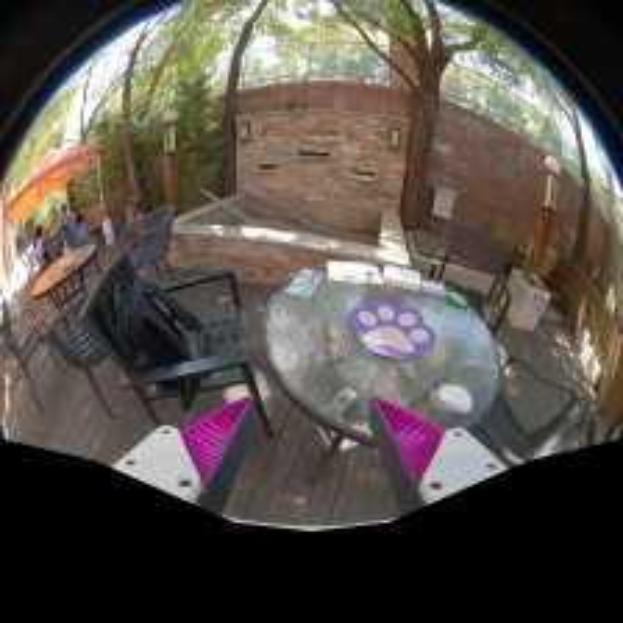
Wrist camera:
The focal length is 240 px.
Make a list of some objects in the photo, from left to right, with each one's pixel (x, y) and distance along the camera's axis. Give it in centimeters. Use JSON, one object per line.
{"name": "black backpack", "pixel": [146, 324], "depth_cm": 63.2}
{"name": "black chair", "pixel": [148, 237], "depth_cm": 147.8}
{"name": "wooden lamp post", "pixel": [171, 173], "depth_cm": 262.2}
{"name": "black chair", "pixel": [218, 357], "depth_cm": 68.7}
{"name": "white paper", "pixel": [304, 285], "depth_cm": 86.2}
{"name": "white paper", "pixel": [337, 271], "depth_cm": 96.1}
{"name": "purple paw print mat", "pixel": [387, 329], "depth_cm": 69.7}
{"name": "white box", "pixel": [443, 198], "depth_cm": 286.6}
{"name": "white computer mouse", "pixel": [451, 396], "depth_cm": 47.8}
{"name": "green marker", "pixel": [454, 298], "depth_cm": 83.8}
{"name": "black chair", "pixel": [471, 246], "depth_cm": 148.0}

